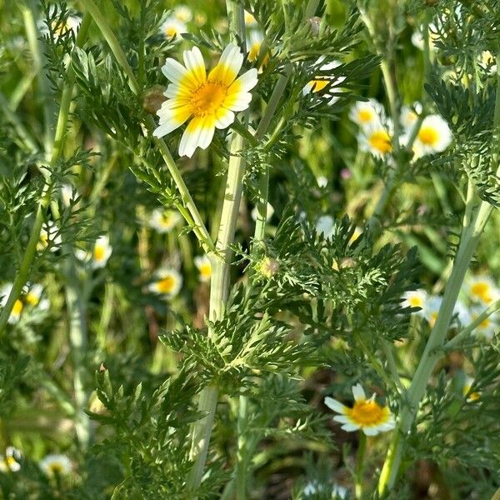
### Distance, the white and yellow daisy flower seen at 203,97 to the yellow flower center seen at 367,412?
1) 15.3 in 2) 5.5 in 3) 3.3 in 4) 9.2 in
4

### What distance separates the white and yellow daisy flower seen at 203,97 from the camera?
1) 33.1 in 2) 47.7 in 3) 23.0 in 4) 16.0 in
3

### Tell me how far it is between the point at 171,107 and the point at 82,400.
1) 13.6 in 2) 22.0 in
1

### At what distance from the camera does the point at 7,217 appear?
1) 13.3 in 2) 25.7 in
2

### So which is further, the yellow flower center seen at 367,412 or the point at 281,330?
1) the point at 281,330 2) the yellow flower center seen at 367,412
2

